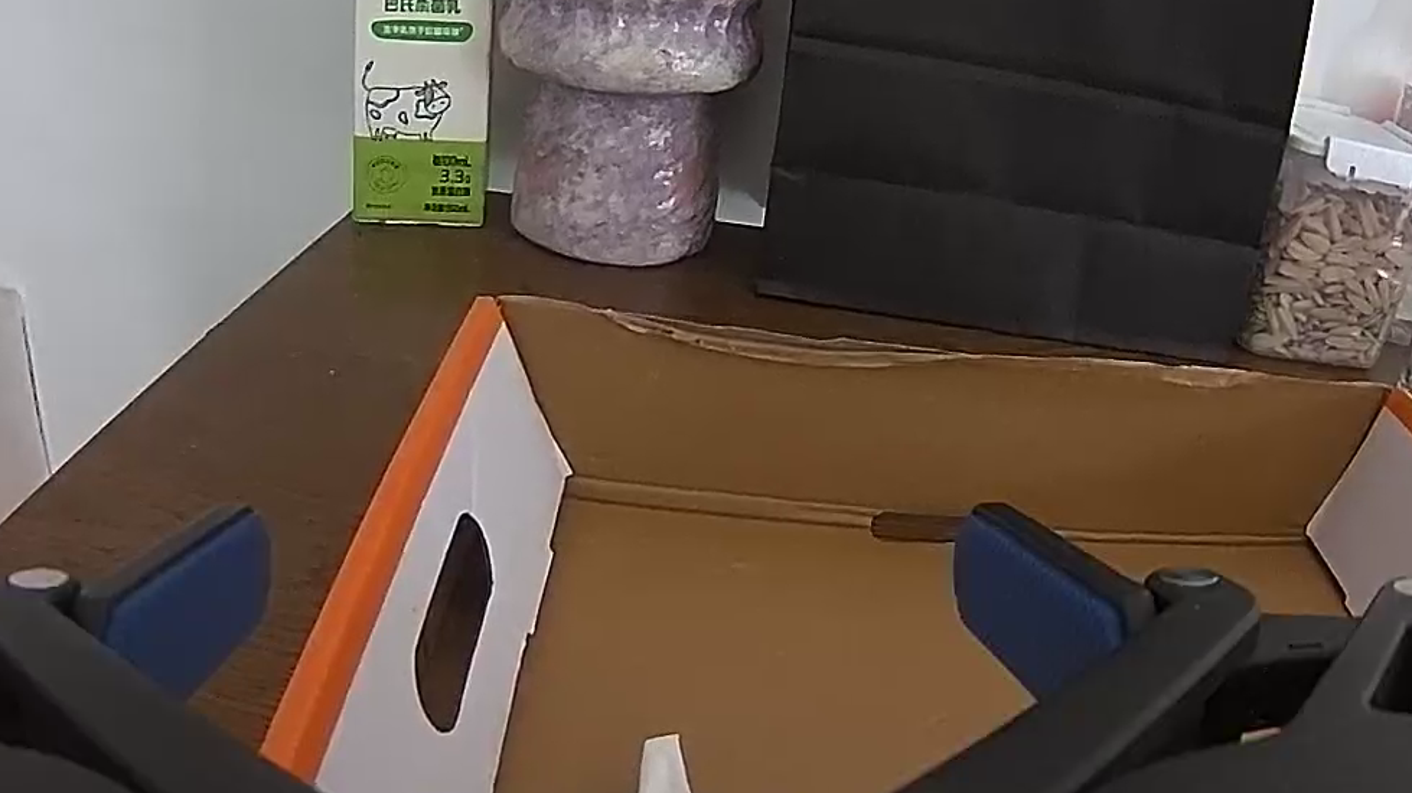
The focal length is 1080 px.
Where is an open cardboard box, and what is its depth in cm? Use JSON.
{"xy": [913, 424], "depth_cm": 33.9}
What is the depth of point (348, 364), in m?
0.44
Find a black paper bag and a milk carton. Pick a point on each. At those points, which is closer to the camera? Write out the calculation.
Black paper bag: at (1050, 6), depth: about 47.0 cm
Milk carton: at (426, 13), depth: about 54.1 cm
Compare the depths: 47.0 < 54.1
Closer to the camera: black paper bag
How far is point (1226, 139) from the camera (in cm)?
46.1
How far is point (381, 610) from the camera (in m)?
0.21
